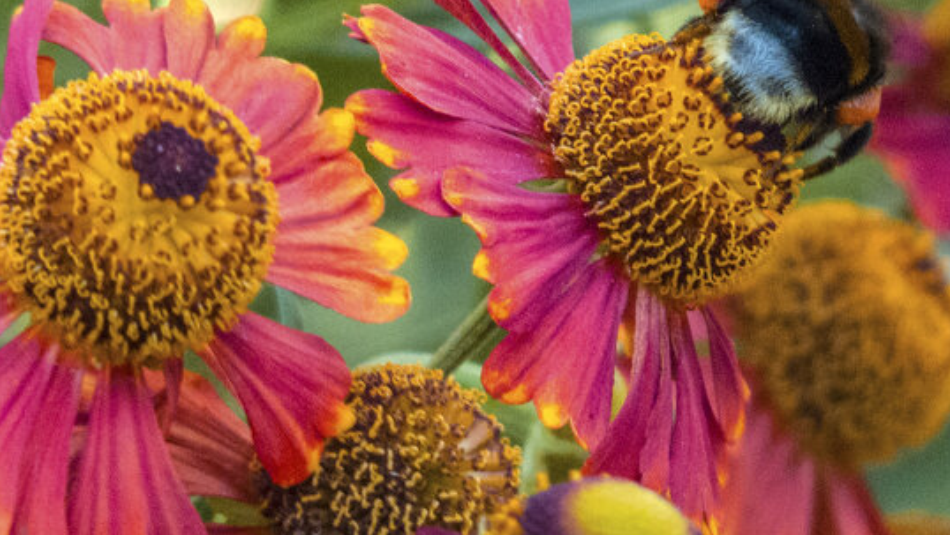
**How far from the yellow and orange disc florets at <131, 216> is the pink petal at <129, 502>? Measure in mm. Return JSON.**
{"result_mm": 18}

